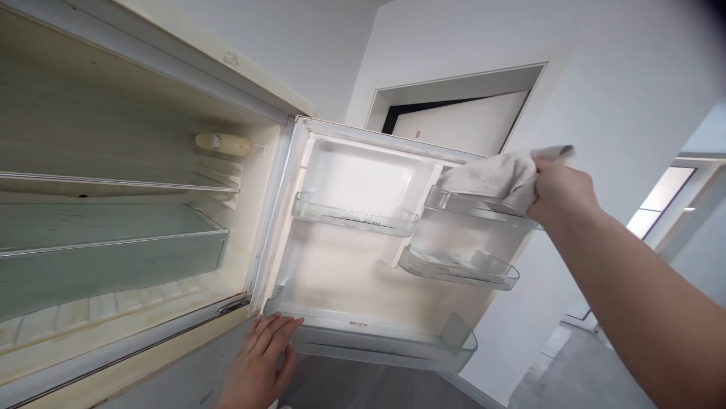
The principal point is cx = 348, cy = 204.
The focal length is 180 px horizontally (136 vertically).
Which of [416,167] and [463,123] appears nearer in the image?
[416,167]

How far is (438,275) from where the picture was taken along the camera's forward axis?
0.28m

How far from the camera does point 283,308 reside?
401 mm

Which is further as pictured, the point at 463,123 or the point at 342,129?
the point at 463,123

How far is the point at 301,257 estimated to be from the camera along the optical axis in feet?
1.26

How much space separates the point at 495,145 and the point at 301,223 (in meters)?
1.19

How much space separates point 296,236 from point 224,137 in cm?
33.4

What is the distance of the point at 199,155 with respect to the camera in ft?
1.97

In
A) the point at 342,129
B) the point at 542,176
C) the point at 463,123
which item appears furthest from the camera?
the point at 463,123

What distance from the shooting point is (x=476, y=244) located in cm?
37.5

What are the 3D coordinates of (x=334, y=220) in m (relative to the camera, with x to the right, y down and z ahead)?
(-0.021, 0.031, 0.262)

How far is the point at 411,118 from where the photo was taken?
1386 millimetres

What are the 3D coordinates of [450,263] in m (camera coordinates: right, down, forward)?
(0.211, 0.158, 0.364)

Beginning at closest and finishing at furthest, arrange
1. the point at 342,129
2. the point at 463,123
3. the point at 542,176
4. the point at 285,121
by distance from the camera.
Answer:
the point at 542,176, the point at 342,129, the point at 285,121, the point at 463,123

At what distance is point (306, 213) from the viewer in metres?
0.26

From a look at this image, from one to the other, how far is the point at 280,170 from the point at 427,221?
0.34m

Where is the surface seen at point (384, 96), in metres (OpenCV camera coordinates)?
(0.250, -0.994, 1.218)

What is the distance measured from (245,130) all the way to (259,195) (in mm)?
231

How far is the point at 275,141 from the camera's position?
0.36 metres

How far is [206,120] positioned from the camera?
45.2 centimetres

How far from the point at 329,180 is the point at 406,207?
168 mm

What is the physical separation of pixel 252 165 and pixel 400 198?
347mm

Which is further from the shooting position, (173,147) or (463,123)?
(463,123)
